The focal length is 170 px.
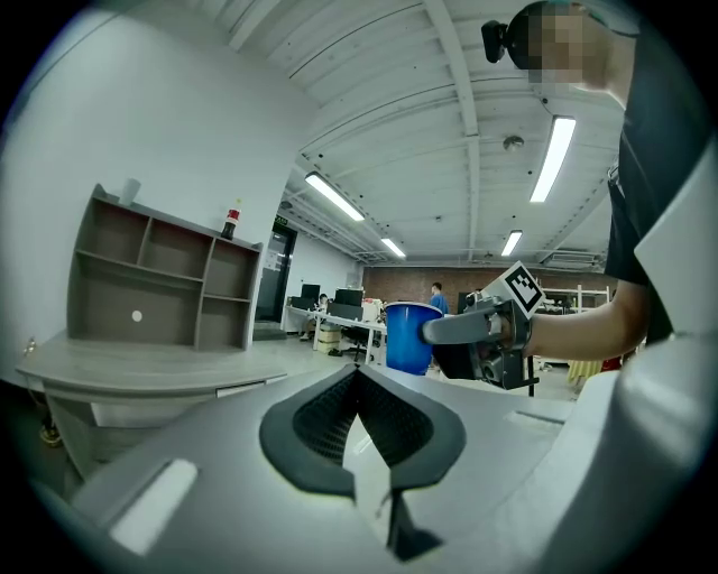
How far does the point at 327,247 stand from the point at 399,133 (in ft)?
12.36

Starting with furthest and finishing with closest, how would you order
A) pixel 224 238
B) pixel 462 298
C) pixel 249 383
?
pixel 462 298 > pixel 224 238 > pixel 249 383

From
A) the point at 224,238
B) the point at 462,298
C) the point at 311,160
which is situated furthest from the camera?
the point at 462,298

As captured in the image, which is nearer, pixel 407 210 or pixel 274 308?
pixel 407 210

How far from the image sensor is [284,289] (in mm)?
3871

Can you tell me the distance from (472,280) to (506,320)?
5314 millimetres

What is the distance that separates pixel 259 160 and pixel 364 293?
2.45 metres

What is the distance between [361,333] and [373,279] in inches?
112.68

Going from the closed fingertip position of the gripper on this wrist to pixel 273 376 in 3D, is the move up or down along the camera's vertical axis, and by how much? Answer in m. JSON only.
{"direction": "down", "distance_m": 0.335}

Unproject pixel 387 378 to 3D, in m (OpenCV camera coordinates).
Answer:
(0.017, 0.054, 0.089)

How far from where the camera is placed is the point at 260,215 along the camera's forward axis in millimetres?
956

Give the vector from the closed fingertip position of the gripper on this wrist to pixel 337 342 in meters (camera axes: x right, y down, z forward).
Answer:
(-0.451, 1.186, 3.315)

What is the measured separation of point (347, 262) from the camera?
5575 mm

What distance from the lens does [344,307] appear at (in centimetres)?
299.1

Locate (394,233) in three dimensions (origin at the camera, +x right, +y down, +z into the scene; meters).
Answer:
(0.893, -1.237, 4.065)

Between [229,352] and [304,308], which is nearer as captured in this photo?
[229,352]

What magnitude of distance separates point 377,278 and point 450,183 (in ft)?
12.96

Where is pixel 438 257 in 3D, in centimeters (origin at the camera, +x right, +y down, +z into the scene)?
(242.3, -79.8, 484.6)

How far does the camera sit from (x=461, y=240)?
3.70 metres

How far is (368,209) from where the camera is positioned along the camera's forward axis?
125.98 inches

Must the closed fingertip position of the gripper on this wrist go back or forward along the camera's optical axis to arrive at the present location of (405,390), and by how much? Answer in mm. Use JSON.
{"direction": "back", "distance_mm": 38}

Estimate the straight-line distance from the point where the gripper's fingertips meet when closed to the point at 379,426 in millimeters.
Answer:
42

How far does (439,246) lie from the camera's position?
425.4cm

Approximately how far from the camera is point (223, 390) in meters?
0.45

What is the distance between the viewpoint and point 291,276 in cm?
403.0

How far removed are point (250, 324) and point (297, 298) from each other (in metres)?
2.85

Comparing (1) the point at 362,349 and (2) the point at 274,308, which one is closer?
(1) the point at 362,349
